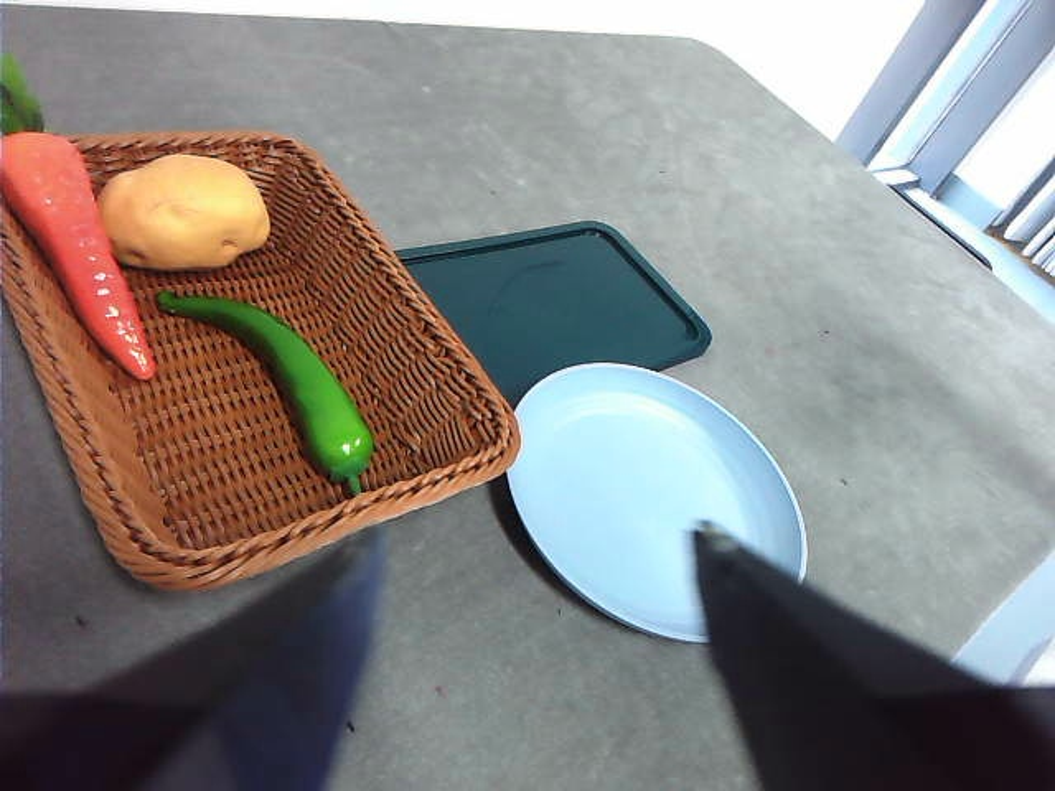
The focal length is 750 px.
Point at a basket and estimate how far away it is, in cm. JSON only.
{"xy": [432, 442], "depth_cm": 41.5}
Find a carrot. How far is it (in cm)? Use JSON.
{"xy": [75, 239], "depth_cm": 37.4}
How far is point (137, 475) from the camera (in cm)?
33.7
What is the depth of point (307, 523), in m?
0.31
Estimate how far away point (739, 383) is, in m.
0.59
